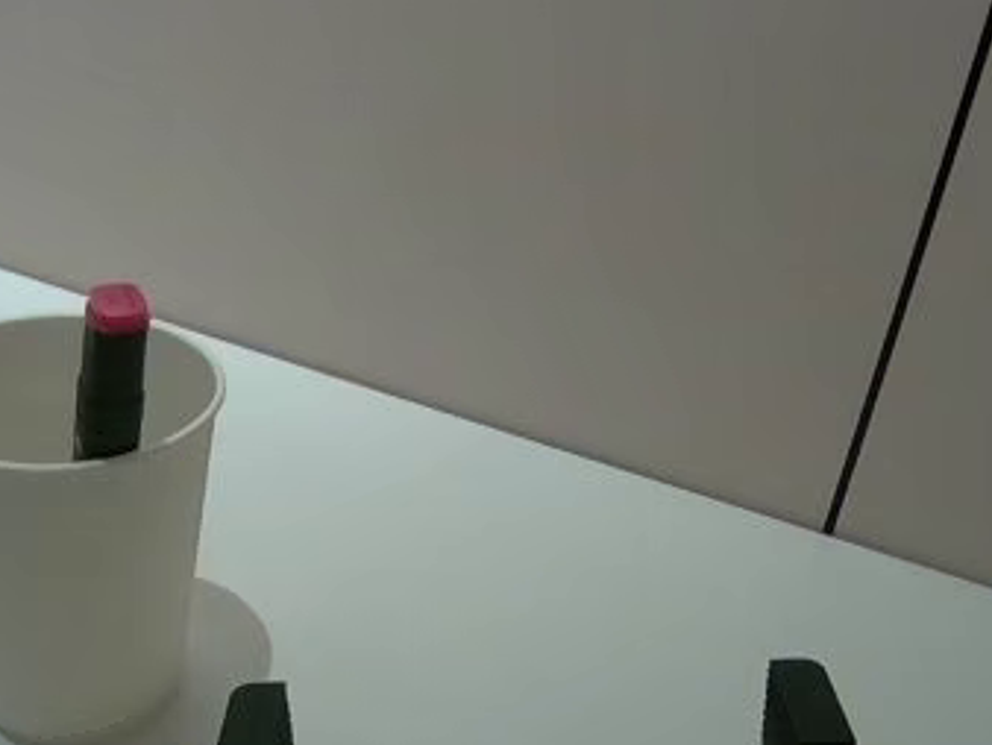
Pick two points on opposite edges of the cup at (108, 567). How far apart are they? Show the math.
Real size ≈ 12.5 cm
Edges: (33, 321), (151, 708)
Apparent size = √((151 - 33)² + (708 - 321)²) = 405 px
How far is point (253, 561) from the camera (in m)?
0.443
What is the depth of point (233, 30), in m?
0.510
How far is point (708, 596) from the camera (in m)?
0.455
